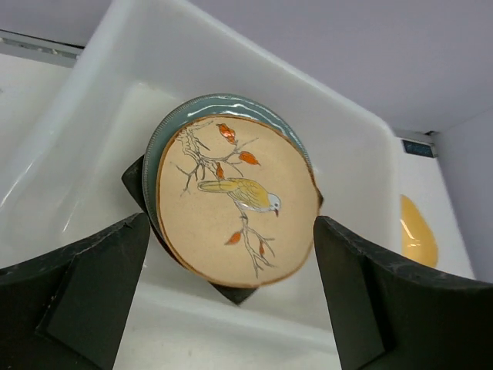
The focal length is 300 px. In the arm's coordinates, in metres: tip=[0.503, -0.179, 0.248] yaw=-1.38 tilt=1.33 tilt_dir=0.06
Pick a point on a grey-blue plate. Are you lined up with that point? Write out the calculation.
Grey-blue plate: pixel (223, 102)
Spot straight below the gripper: (142, 276)
Gap right in the image ≈ 0.054 m
Gap up in the image ≈ 0.196 m
Image right, in the arm's axes = (cos(yaw), sin(yaw)) = (cos(-1.38), sin(-1.38)) = (0.190, -0.982)
Image up, in the arm's axes = (-sin(yaw), cos(yaw)) = (0.982, 0.190)
Move = gap right × image right + gap up × image up = 0.054 × (0.190, -0.982) + 0.196 × (0.982, 0.190) = (0.203, -0.016) m
Target = tip + move = (0.503, -0.179) + (0.203, -0.016) = (0.706, -0.195) m
Distance to move = √(0.203² + (-0.016)²) = 0.204 m
Lined up (within 0.02 m)? 0.204 ≥ 0.02, so no
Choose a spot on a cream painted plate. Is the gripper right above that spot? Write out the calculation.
Cream painted plate: pixel (231, 204)
Spot straight below the gripper: (142, 276)
Gap right in the image ≈ 0.074 m
Gap up in the image ≈ 0.074 m
Image right, in the arm's axes = (cos(yaw), sin(yaw)) = (cos(-1.38), sin(-1.38)) = (0.190, -0.982)
Image up, in the arm's axes = (-sin(yaw), cos(yaw)) = (0.982, 0.190)
Move = gap right × image right + gap up × image up = 0.074 × (0.190, -0.982) + 0.074 × (0.982, 0.190) = (0.087, -0.059) m
Target = tip + move = (0.503, -0.179) + (0.087, -0.059) = (0.590, -0.238) m
Distance to move = √(0.087² + (-0.059)²) = 0.105 m
Lined up (within 0.02 m)? 0.105 ≥ 0.02, so no
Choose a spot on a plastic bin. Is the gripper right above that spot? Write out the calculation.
Plastic bin: pixel (92, 85)
Spot straight below the gripper: (142, 276)
Gap right in the image ≈ -0.085 m
Gap up in the image ≈ 0.148 m
Image right, in the arm's axes = (cos(yaw), sin(yaw)) = (cos(-1.38), sin(-1.38)) = (0.190, -0.982)
Image up, in the arm's axes = (-sin(yaw), cos(yaw)) = (0.982, 0.190)
Move = gap right × image right + gap up × image up = -0.085 × (0.190, -0.982) + 0.148 × (0.982, 0.190) = (0.129, 0.112) m
Target = tip + move = (0.503, -0.179) + (0.129, 0.112) = (0.632, -0.067) m
Distance to move = √(0.129² + 0.112²) = 0.171 m
Lined up (within 0.02 m)? 0.171 ≥ 0.02, so no
